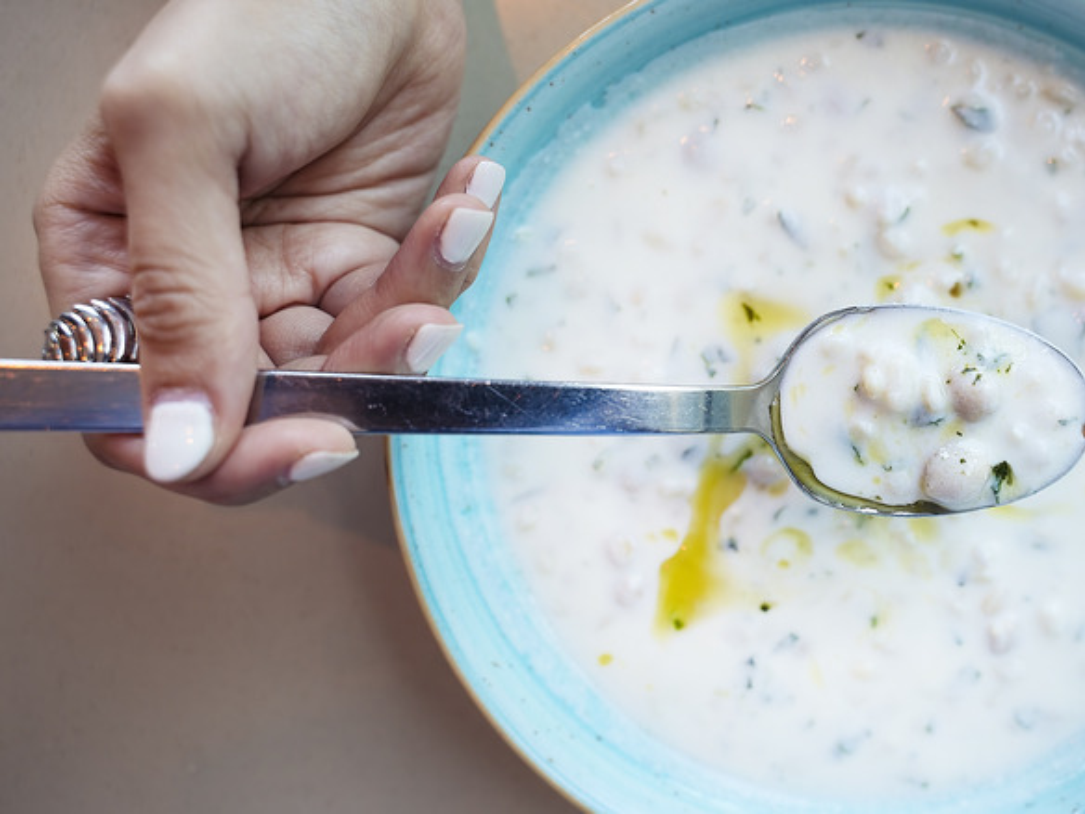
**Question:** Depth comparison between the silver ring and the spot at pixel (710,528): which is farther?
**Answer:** The spot at pixel (710,528).

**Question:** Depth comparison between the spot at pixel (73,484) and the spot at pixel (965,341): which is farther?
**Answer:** The spot at pixel (73,484).

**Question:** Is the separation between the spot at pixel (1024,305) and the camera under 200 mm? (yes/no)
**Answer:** No.

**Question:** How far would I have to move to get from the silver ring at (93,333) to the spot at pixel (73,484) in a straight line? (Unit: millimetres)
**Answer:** Approximately 91 mm.

